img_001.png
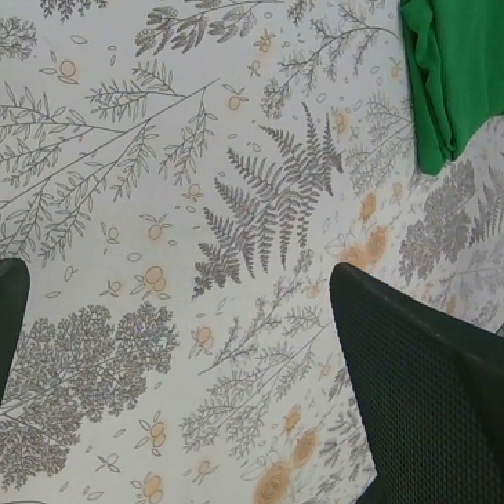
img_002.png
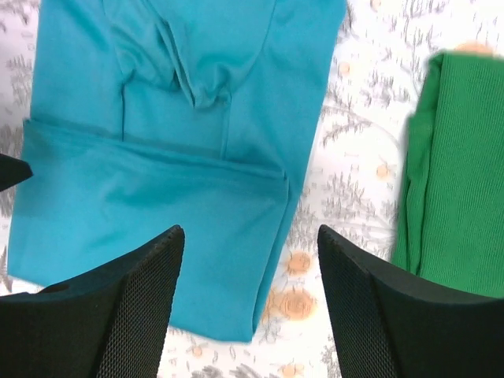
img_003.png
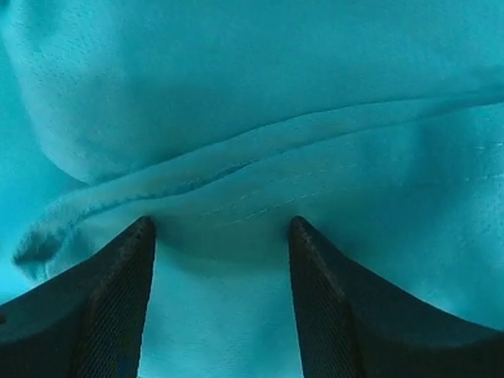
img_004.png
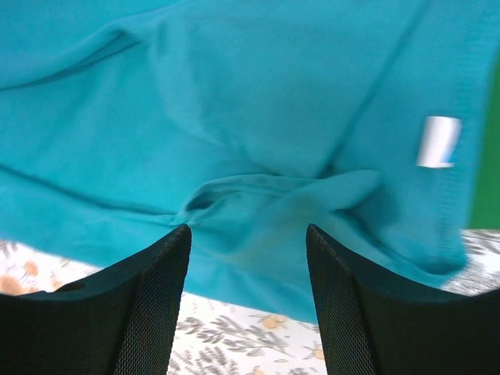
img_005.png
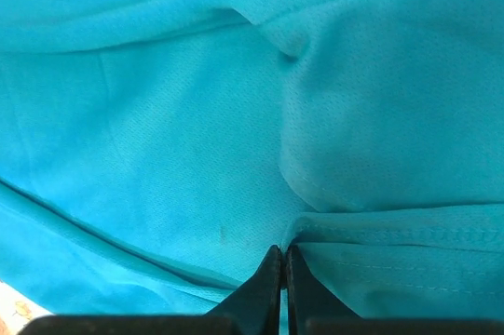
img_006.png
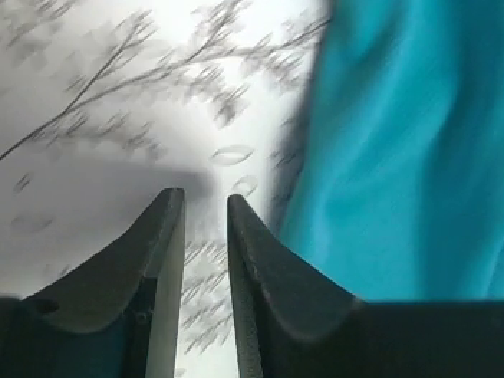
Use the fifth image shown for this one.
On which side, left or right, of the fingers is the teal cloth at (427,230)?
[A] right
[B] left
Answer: A
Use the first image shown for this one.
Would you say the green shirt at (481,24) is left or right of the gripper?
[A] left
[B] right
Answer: B
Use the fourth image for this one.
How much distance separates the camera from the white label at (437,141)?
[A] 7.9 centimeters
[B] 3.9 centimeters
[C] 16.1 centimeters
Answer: C
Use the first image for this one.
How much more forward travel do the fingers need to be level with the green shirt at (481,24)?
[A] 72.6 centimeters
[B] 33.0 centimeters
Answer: B
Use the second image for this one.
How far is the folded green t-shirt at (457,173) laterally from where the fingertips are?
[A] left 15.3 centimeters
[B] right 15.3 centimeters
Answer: B
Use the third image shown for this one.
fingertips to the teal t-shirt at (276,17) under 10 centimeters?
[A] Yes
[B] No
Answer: A
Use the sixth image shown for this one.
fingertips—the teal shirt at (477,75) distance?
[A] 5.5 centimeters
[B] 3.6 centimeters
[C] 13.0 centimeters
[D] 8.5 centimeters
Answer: D
